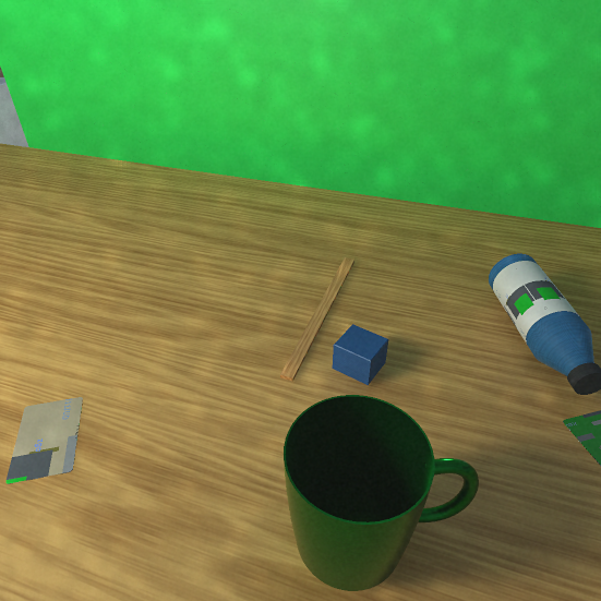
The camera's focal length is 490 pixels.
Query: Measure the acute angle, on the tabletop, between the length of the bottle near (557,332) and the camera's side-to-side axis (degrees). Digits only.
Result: 86
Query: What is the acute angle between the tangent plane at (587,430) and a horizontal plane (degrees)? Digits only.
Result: 0
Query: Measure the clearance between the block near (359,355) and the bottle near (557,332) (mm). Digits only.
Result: 147
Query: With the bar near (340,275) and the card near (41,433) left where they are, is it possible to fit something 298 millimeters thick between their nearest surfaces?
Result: No.
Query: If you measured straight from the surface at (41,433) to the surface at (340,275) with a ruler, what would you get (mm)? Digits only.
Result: 381
